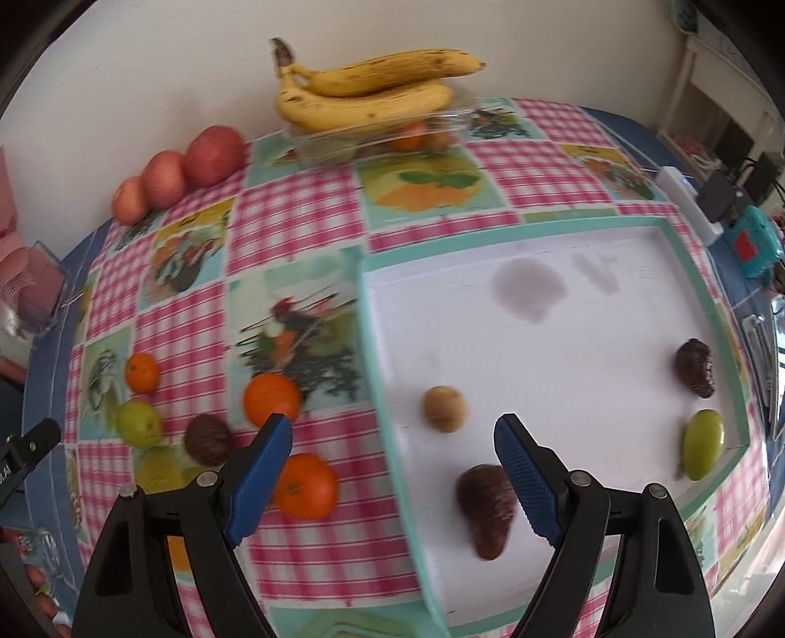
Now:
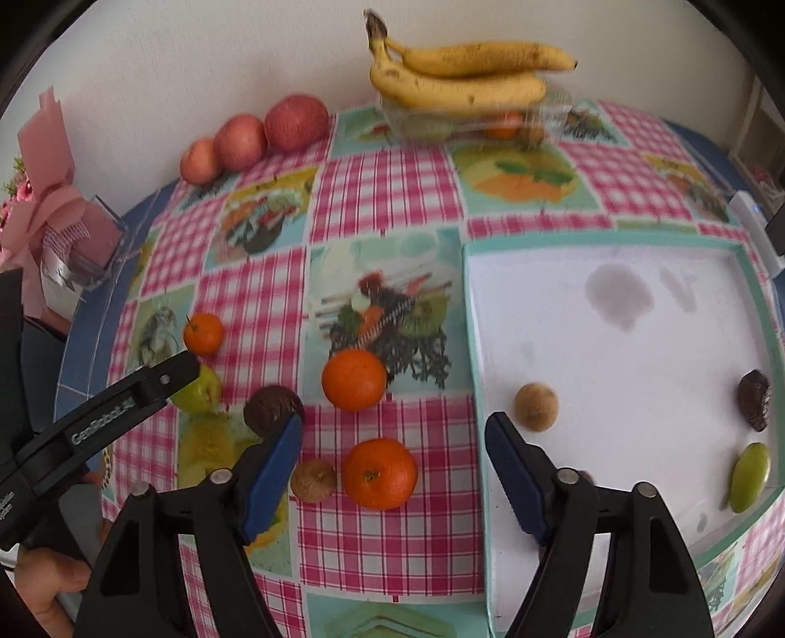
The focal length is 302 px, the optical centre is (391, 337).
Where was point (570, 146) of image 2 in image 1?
[478, 147]
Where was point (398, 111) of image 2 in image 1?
[303, 136]
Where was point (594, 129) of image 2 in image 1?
[506, 126]
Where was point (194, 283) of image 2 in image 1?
[131, 324]
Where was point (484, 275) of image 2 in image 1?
[385, 288]
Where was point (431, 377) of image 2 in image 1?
[342, 391]
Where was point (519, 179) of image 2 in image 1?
[423, 187]
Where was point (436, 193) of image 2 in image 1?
[342, 212]
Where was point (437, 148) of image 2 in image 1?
[344, 167]
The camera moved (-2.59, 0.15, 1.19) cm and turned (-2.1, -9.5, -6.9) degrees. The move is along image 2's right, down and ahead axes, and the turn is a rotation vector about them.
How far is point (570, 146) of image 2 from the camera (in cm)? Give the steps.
Same point in image 1: (478, 147)
Lens distortion: too large to triangulate
Estimated depth ≈ 22.4 cm
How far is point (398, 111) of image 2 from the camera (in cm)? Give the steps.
Same point in image 1: (303, 136)
Lens distortion: too large to triangulate
Estimated depth ≈ 20.3 cm
